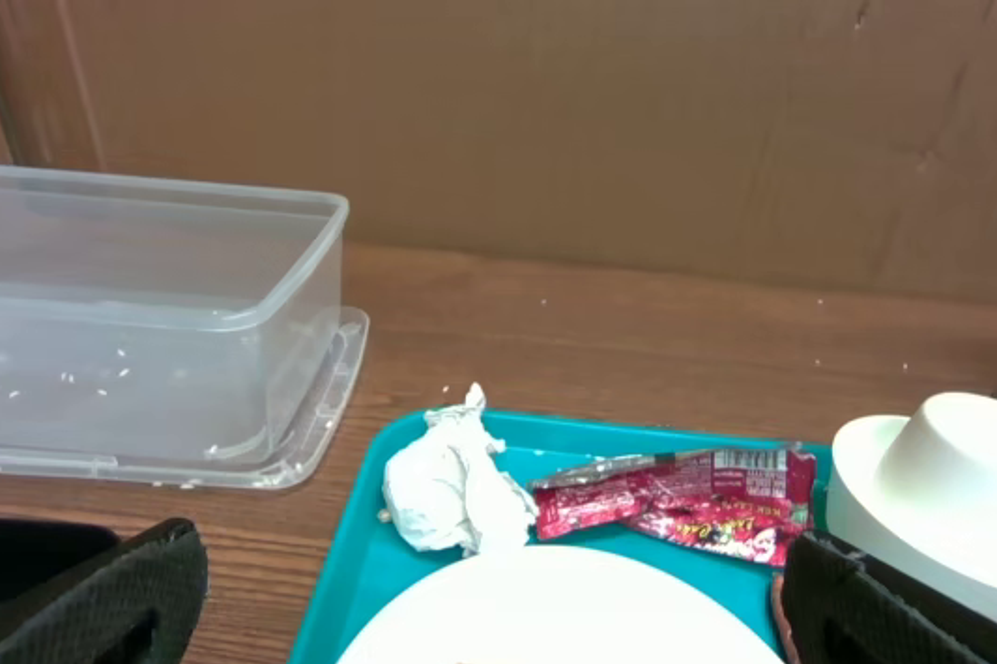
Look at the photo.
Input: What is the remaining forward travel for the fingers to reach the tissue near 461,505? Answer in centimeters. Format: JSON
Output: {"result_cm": 15.1}
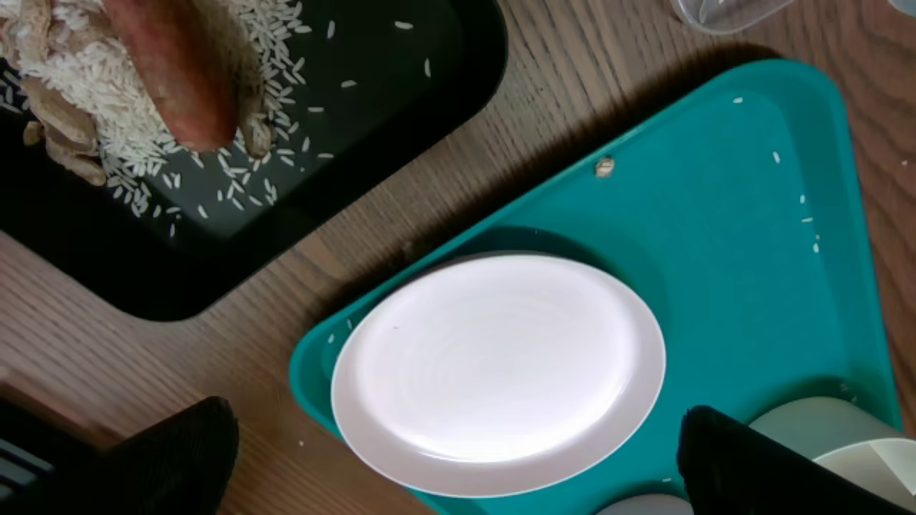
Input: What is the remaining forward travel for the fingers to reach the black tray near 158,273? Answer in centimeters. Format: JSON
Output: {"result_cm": 11.2}
